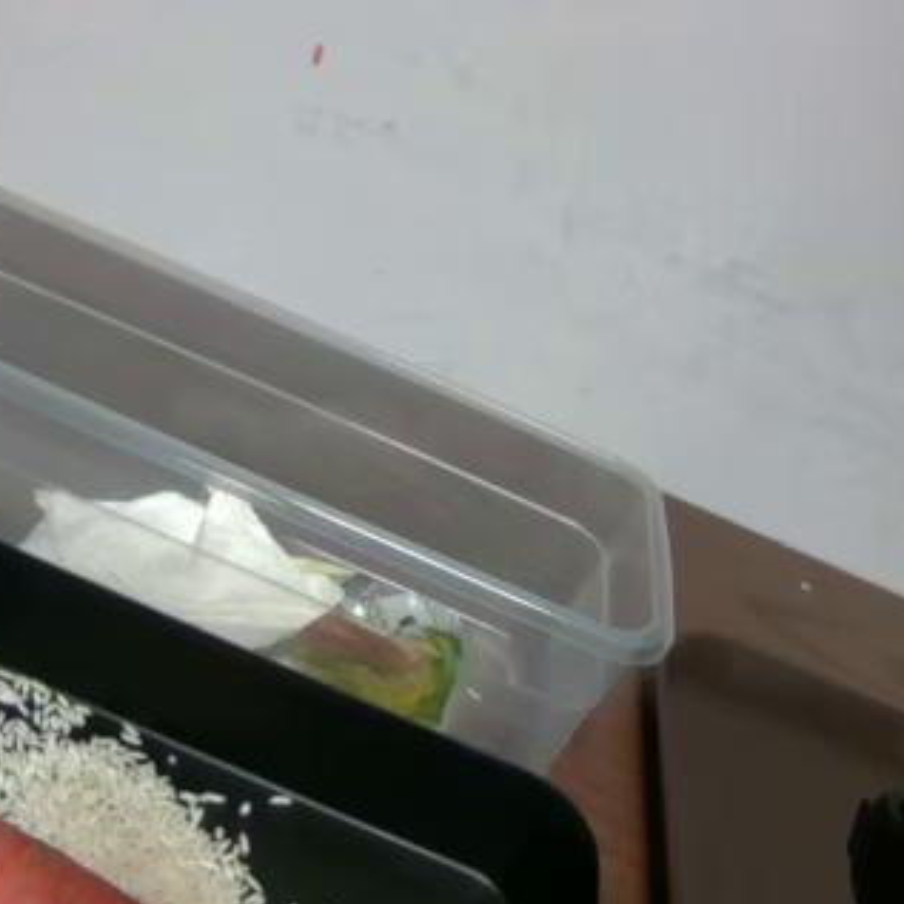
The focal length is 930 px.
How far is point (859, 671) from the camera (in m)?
0.51
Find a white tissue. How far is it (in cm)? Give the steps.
Position in the image: (189, 554)
Edge pixels: (54, 490), (325, 610)
Size in the image = sqrt((325 - 54)^2 + (610 - 490)^2) = 296 px
Real size: about 9.7 cm
Depth = focal length * real size / size in the image = 930 * 9.7 / 296 = 30.5 cm
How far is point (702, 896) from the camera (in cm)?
33.2
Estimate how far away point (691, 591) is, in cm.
52.1
